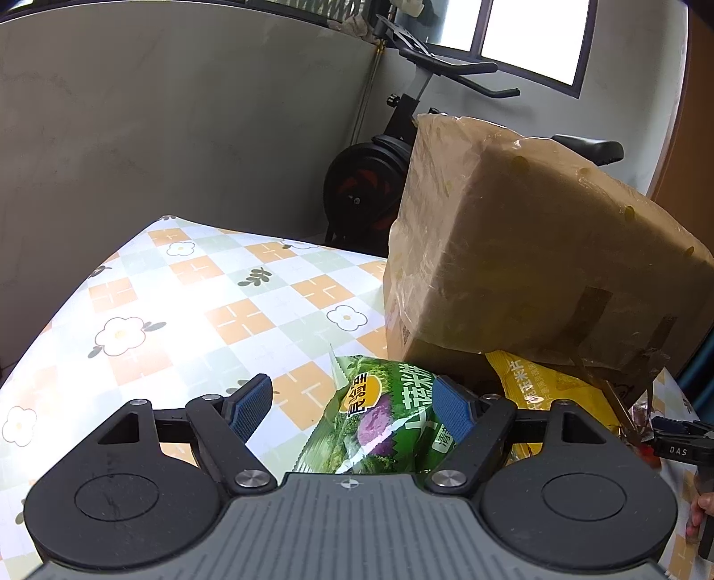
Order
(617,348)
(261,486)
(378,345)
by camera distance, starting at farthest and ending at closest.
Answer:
(378,345) → (617,348) → (261,486)

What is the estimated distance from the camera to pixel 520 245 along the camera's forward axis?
17.7 cm

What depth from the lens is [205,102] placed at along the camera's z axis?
2.709 ft

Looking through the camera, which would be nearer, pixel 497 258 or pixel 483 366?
pixel 497 258

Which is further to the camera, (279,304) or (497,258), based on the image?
(279,304)

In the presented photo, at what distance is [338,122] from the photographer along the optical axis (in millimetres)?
1330

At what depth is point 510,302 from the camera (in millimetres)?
200

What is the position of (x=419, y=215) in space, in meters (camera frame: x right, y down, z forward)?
(0.054, -0.070, 0.265)

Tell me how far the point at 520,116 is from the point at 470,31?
0.529m

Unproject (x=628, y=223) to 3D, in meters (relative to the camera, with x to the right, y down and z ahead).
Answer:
(0.174, -0.049, 0.155)

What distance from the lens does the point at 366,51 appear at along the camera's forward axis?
1.191 meters

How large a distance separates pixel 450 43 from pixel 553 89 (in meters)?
0.570

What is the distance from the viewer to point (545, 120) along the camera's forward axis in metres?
0.975

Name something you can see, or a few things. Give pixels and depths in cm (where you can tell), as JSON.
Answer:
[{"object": "green snack bag", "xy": [383, 423]}, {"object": "yellow bag", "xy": [549, 383], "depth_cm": 18.2}]

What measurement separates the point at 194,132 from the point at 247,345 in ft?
2.892

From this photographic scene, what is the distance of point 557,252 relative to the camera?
0.176 meters

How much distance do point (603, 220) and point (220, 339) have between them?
1.051 feet

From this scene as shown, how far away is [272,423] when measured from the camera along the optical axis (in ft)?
0.782
